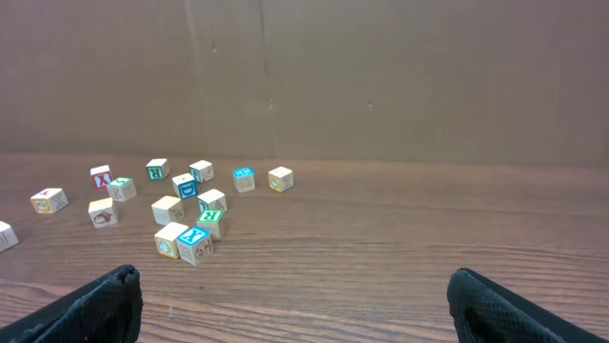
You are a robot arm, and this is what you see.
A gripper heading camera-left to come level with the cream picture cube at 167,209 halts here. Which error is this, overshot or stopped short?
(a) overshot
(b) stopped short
b
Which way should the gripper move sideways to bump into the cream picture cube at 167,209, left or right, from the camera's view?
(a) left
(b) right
a
